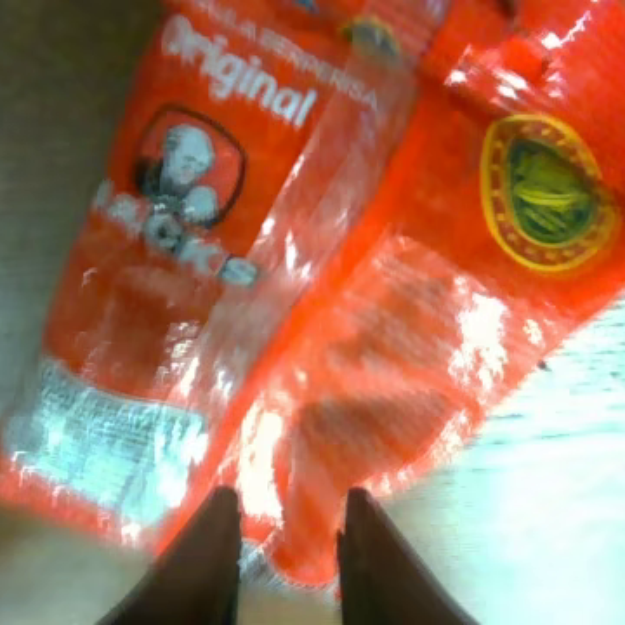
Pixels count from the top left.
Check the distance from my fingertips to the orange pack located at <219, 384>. 2.8 cm
